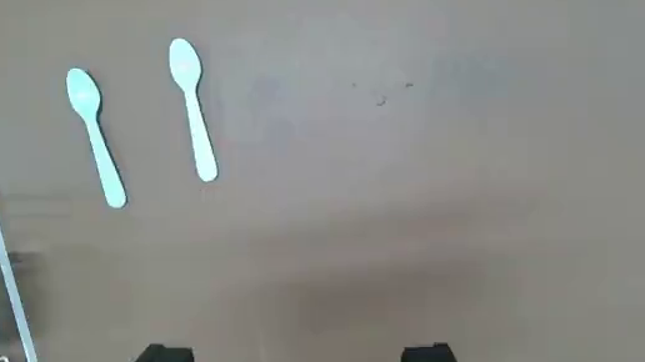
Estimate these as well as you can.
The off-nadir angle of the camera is 5°.
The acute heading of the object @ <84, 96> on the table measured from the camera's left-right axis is 78°.
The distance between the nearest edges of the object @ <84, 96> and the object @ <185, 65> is 8.4 cm.
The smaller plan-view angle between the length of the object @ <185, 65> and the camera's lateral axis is 79°.
